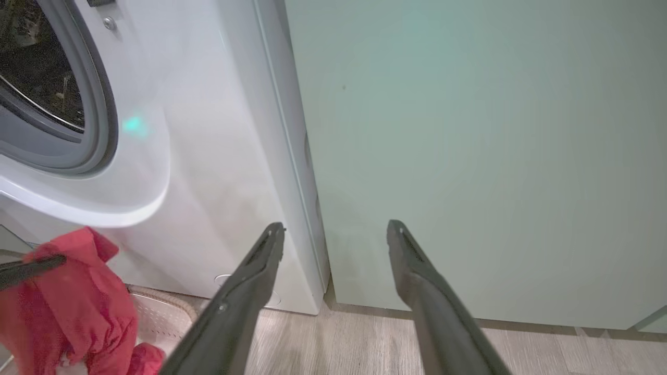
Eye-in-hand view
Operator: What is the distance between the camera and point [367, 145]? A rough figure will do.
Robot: 19cm
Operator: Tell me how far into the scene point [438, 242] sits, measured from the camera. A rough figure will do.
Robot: 25cm
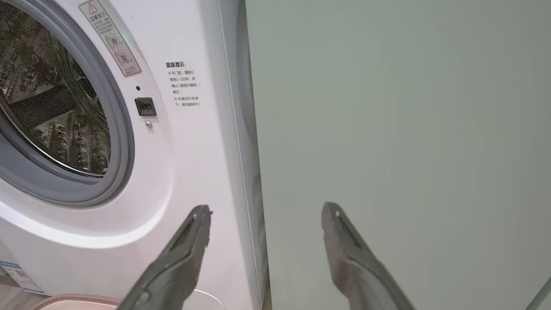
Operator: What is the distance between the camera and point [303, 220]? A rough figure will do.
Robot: 38cm
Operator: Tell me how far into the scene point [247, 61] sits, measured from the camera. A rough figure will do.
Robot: 29cm
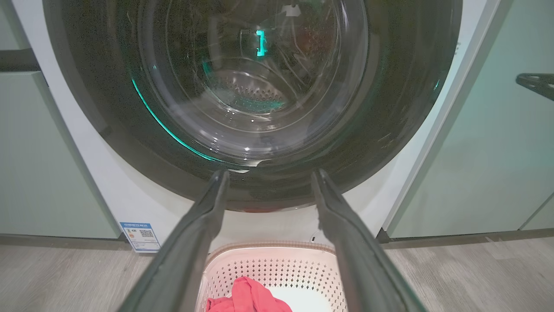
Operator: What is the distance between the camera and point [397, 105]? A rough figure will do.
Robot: 29cm
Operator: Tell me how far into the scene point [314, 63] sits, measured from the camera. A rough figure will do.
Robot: 31cm
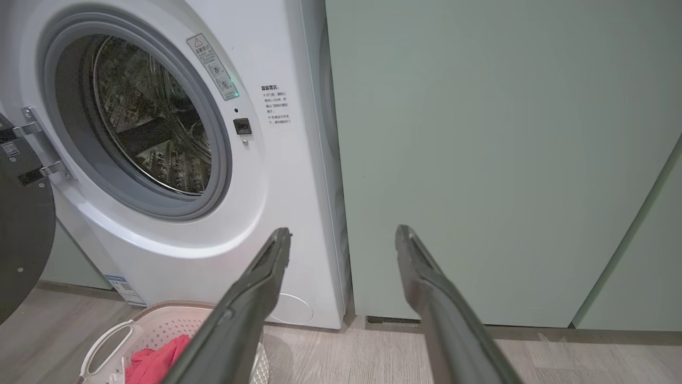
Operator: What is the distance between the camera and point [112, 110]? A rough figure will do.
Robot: 52cm
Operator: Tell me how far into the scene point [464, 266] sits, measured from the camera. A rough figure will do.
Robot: 43cm
